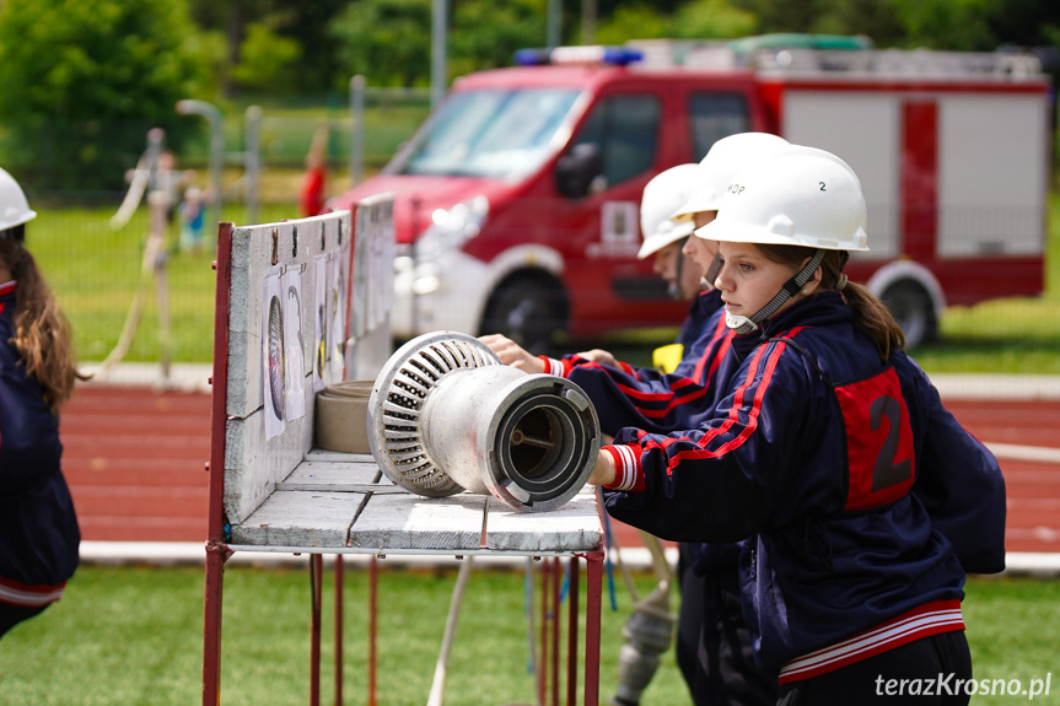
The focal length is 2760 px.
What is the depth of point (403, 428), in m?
5.973
